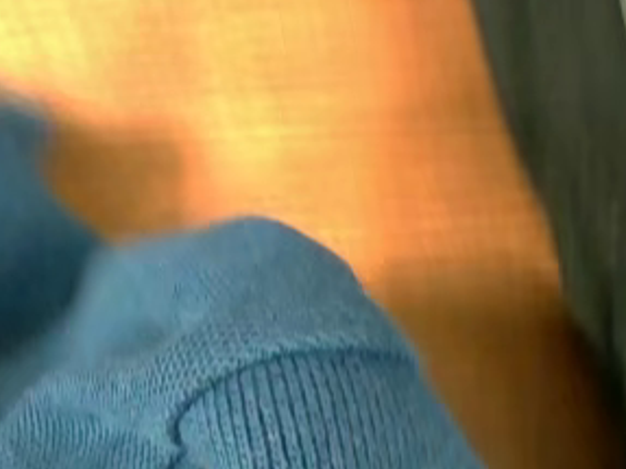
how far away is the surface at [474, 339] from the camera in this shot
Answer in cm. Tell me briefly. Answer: Estimated at 15.6 centimetres.
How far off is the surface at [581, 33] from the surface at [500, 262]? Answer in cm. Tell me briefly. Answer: Close to 5.1 centimetres.
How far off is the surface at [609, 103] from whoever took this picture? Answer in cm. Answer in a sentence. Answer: The camera is 13.6 centimetres from the surface at [609, 103].
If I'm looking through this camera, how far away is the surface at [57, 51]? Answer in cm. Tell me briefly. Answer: Somewhere near 19.6 centimetres.
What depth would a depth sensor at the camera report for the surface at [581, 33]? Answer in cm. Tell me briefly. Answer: Roughly 14.0 centimetres from the viewpoint.
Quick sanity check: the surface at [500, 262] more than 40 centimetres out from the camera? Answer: no
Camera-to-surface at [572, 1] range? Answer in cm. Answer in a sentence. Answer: I'd say 14.1 centimetres.
